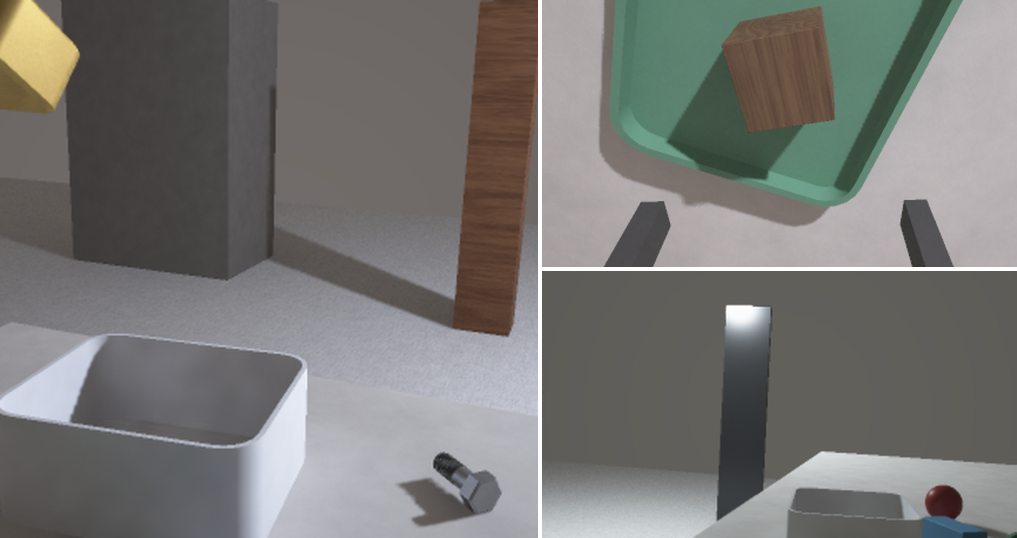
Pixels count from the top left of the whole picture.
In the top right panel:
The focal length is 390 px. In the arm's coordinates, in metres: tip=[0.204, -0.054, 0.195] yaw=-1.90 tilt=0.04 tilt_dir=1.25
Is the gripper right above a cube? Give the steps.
Cube: at (782, 70)
Spot straight below the gripper: (801, 96)
Offset right in the image ≈ -0.011 m
Offset up in the image ≈ 0.016 m
Image right, in the arm's axes = (cos(yaw), sin(yaw)) = (cos(-1.90), sin(-1.90)) = (-0.323, -0.946)
Image up, in the arm's axes = (-sin(yaw), cos(yaw)) = (0.946, -0.323)
Move = offset right × image right + offset up × image up = -0.011 × (-0.323, -0.946) + 0.016 × (0.946, -0.323) = (0.019, 0.005) m
New position = tip + move = (0.204, -0.054) + (0.019, 0.005) = (0.223, -0.049) m
Distance to move = √(0.019² + 0.005²) = 0.01965 m
Lined up (within 0.02 m)? 0.01965 < 0.02, so yes
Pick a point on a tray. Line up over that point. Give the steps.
Tray: at (694, 81)
Spot straight below the gripper: (801, 96)
Offset right in the image ≈ -0.083 m
Offset up in the image ≈ -0.013 m, after correcting for the viewing angle (in raw pixels, the point is above the landing spot)
Image right, in the arm's axes = (cos(yaw), sin(yaw)) = (cos(-1.90), sin(-1.90)) = (-0.323, -0.946)
Image up, in the arm's axes = (-sin(yaw), cos(yaw)) = (0.946, -0.323)
Move = offset right × image right + offset up × image up = -0.083 × (-0.323, -0.946) + (-0.013) × (0.946, -0.323) = (0.015, 0.083) m
New position = tip + move = (0.204, -0.054) + (0.015, 0.083) = (0.219, 0.029) m
Distance to move = √(0.015² + 0.083²) = 0.084 m
Lined up before the move (within 0.02 m)? 0.084 ≥ 0.02, so no
